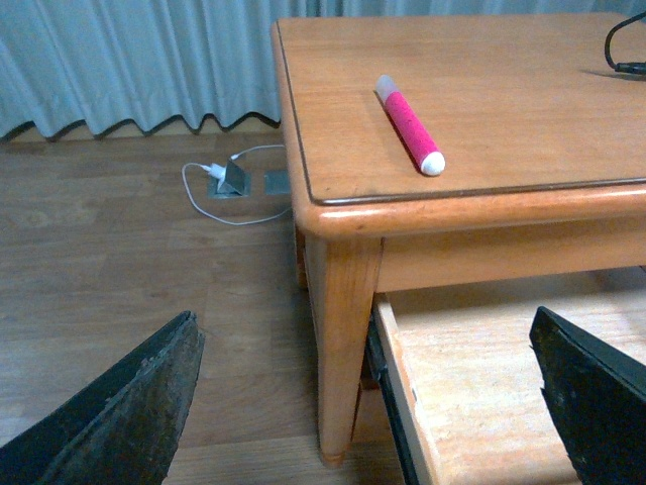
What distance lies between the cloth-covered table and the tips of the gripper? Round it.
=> I can't answer that: there isn't a cloth-covered table in the photo.
